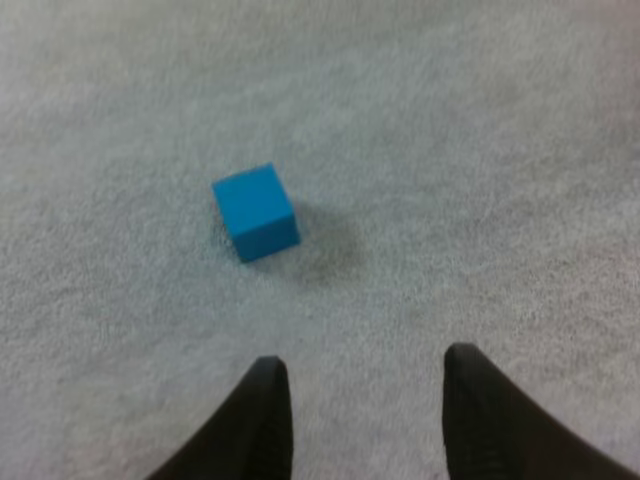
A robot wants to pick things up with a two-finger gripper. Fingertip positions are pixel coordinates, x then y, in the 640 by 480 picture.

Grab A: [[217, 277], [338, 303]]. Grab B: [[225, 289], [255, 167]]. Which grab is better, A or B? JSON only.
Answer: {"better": "B", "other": "slips"}

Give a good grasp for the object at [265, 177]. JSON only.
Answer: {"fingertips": [[212, 241], [307, 206]]}

